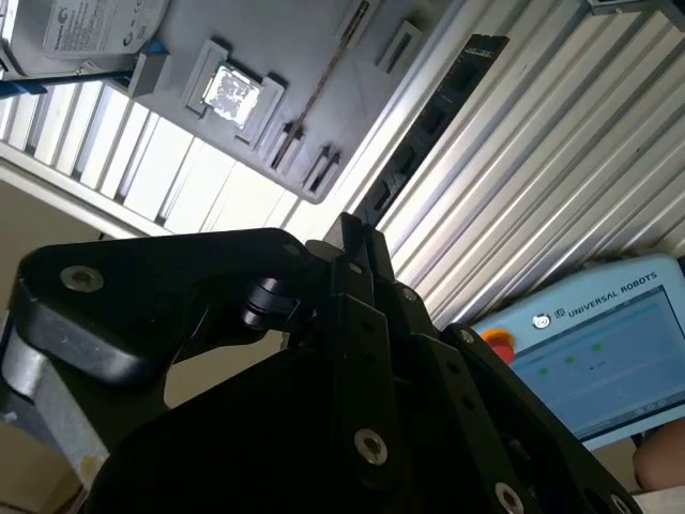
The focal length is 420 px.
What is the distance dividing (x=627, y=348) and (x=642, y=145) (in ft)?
0.642

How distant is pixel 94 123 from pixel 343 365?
0.366 meters

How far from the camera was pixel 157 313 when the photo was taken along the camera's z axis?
0.073 m

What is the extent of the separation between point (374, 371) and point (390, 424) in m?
0.012

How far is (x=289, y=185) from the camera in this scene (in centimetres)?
36.2

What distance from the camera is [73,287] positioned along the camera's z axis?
0.069m

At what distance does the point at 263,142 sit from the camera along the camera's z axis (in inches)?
13.44

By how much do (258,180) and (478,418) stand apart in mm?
324

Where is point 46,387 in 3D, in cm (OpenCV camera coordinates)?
(-4.7, 2.1, 6.7)

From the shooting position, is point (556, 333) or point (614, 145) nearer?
point (614, 145)

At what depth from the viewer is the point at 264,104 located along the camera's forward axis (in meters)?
0.323

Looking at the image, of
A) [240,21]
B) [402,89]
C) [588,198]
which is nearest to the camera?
[240,21]

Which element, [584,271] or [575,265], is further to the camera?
[575,265]

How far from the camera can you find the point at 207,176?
0.369 meters

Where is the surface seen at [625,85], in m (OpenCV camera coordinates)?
(0.223, -0.135, 0.329)

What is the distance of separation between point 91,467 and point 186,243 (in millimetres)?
47

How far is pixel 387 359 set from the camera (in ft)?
0.274

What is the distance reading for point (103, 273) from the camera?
2.94 inches

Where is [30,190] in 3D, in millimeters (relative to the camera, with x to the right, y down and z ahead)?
(-277, -59, 372)

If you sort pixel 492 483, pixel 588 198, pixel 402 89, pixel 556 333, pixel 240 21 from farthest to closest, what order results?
pixel 556 333 > pixel 588 198 > pixel 402 89 > pixel 240 21 > pixel 492 483

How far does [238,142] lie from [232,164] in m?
0.028

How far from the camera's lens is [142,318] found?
70 mm

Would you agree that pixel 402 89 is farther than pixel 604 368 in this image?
No
